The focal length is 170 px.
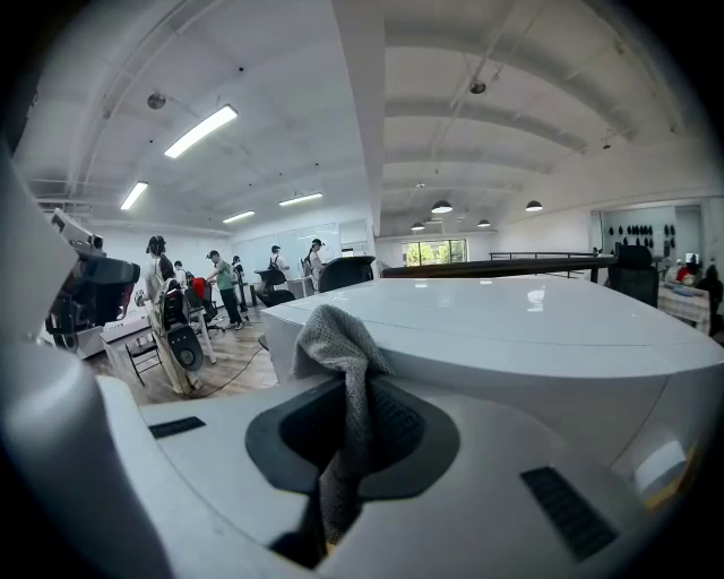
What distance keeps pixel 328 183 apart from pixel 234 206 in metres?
3.35

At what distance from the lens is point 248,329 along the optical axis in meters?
3.07

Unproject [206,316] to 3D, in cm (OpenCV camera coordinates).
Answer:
(-290.5, 58.2, 255.2)

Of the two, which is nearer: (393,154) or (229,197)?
(393,154)

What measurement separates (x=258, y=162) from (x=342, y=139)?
80.86 inches

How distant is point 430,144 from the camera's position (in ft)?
9.82

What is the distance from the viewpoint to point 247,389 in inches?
52.74

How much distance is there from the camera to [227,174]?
3.25 meters

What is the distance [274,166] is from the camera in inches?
137.53

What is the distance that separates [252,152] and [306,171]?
57.06 inches

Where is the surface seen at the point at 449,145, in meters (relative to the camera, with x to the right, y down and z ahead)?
(2.010, -3.162, 2.949)

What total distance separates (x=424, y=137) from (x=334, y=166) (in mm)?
2312

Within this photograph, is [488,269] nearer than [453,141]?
Yes

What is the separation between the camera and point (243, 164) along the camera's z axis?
10.166 feet

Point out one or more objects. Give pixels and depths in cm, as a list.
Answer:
- grey cloth (338,351): 10.3 cm

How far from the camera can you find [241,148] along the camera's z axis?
8.527 ft

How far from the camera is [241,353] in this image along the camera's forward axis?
6.813 ft

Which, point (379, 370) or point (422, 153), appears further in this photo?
point (422, 153)
